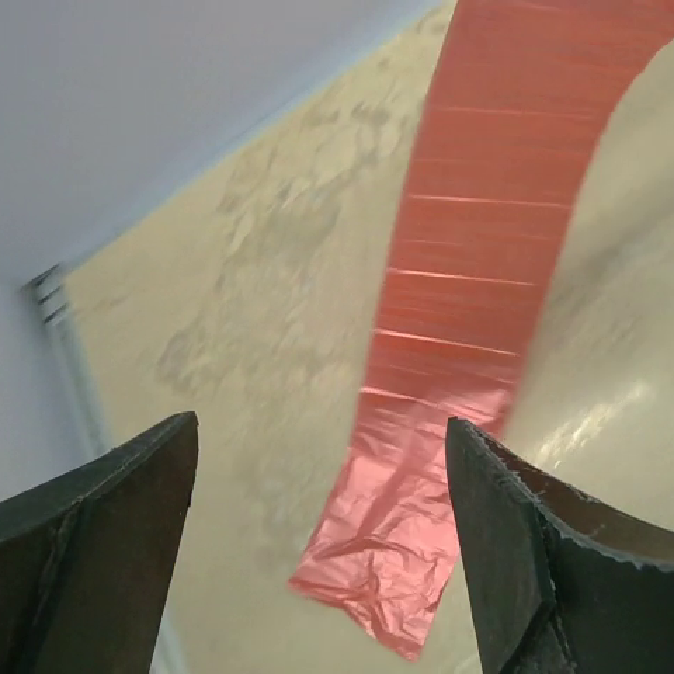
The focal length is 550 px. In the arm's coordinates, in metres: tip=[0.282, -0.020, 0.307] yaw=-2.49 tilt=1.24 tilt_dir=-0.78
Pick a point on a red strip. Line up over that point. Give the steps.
Red strip: pixel (532, 76)
Where the gripper would land: (489, 508)
Error right in the image ≈ 0.072 m
Error up in the image ≈ 0.198 m
Image right, in the arm's axes = (cos(yaw), sin(yaw)) = (cos(-2.49), sin(-2.49)) = (-0.795, -0.606)
Image up, in the arm's axes = (-sin(yaw), cos(yaw)) = (0.606, -0.795)
Move = error right · image right + error up · image up = 0.072 · (-0.795, -0.606) + 0.198 · (0.606, -0.795) = (0.063, -0.201) m
New position = tip + move = (0.282, -0.020) + (0.063, -0.201) = (0.345, -0.221) m
Distance to move = √(0.063² + (-0.201)²) = 0.211 m
Lined up already (within 0.02 m)? 0.211 ≥ 0.02, so no
